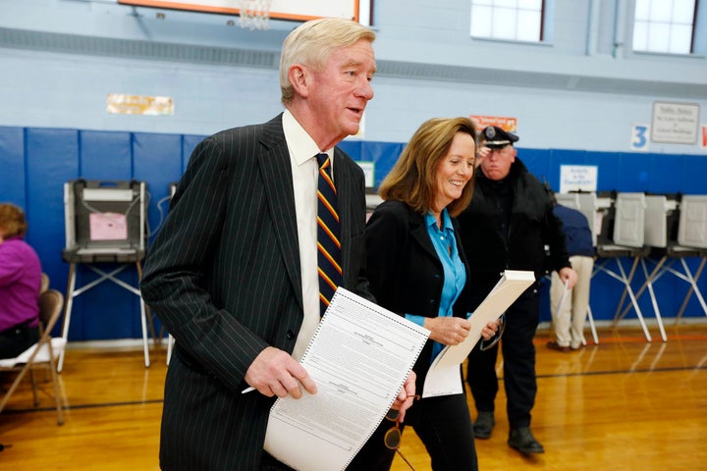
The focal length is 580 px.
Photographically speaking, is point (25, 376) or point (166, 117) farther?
point (166, 117)

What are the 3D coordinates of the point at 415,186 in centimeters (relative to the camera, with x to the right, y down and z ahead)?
(22, -17, 202)

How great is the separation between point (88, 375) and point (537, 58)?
17.6ft

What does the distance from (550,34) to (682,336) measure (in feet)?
12.0

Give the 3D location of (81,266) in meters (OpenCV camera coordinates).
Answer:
(-2.49, 0.28, 5.26)

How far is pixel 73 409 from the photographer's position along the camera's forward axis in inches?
151

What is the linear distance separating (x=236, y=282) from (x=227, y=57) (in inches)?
195

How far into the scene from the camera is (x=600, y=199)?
6156mm

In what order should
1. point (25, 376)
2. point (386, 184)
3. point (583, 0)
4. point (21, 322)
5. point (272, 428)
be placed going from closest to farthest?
1. point (272, 428)
2. point (386, 184)
3. point (21, 322)
4. point (25, 376)
5. point (583, 0)

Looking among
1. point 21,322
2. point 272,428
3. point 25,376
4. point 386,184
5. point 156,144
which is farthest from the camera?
point 156,144

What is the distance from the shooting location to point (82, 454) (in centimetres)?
319

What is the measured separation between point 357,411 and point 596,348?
5230mm

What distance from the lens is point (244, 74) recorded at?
574 cm

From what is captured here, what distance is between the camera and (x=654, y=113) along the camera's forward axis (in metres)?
6.86

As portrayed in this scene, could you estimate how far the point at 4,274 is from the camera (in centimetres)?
344

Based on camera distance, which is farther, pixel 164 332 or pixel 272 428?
pixel 164 332

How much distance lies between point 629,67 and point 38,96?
243 inches

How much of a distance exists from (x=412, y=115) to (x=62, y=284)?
3.86 meters

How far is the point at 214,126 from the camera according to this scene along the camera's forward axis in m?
5.74

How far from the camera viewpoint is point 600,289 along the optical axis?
660 cm

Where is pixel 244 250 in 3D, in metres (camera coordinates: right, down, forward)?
(-0.21, 0.03, 1.12)

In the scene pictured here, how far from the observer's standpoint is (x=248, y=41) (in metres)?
5.52

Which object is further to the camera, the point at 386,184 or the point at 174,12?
the point at 174,12
